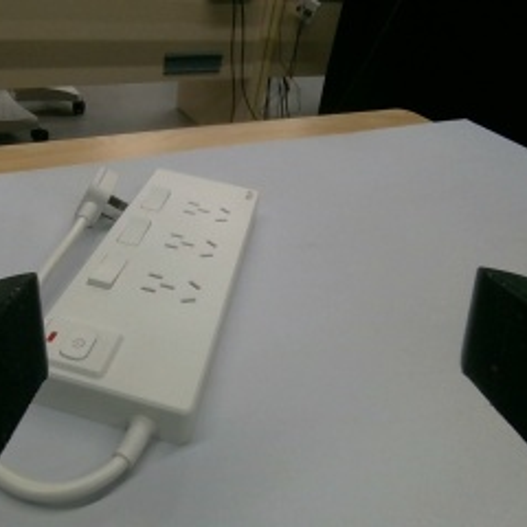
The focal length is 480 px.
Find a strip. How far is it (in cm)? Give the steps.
Pixel: (167, 273)
Edges: (75, 276), (223, 318)
Apparent size = √((223 - 75)² + (318 - 276)²) = 154 px
True size ≈ 8.6 cm
Distance from the camera = focal length × true size / apparent size = 480 × 8.6 / 154 = 26.8 cm
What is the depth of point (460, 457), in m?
0.23
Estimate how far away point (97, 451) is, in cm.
21.5
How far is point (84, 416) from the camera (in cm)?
22.6
